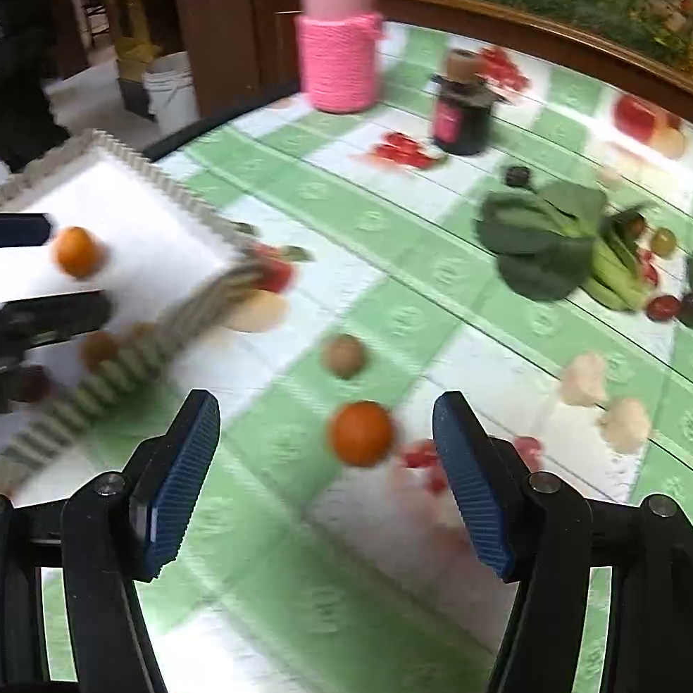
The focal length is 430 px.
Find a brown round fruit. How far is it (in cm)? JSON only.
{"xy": [344, 355], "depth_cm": 21.4}
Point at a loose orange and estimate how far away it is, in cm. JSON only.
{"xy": [359, 433], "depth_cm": 17.6}
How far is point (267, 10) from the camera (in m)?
1.189
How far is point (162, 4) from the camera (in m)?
1.586
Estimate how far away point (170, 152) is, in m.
0.377
